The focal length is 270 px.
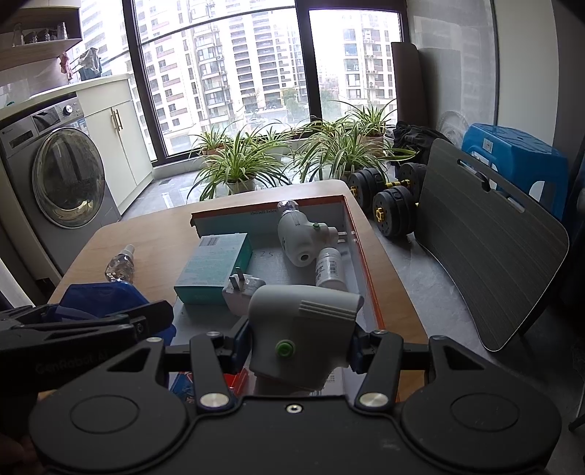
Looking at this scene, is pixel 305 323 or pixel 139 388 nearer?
pixel 139 388

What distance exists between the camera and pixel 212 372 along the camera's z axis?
0.07 meters

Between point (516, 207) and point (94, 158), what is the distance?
5.456 feet

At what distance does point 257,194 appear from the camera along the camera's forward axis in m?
0.51

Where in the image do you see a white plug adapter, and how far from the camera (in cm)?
(243, 289), 25.4 cm

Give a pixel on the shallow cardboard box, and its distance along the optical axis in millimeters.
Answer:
(360, 256), 269 millimeters

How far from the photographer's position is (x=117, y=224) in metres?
0.52

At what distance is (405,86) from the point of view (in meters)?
1.29

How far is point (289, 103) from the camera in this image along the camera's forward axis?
1671mm

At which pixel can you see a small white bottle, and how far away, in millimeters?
(329, 270), 272 millimeters

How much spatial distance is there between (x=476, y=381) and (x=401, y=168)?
1.22m

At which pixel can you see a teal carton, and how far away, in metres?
(216, 267), 0.301 metres

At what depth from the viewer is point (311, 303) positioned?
111 millimetres

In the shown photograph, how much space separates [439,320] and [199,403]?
0.75 meters

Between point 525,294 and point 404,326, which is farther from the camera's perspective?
point 525,294

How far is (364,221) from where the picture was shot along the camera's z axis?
1.274ft

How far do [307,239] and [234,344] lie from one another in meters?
0.21

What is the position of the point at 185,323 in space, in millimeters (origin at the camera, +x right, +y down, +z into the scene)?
(-120, 75, 280)

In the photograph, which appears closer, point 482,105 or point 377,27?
point 482,105

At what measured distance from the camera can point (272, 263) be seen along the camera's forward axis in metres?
0.34

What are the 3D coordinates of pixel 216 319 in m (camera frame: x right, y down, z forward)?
(-0.083, 0.068, 0.280)
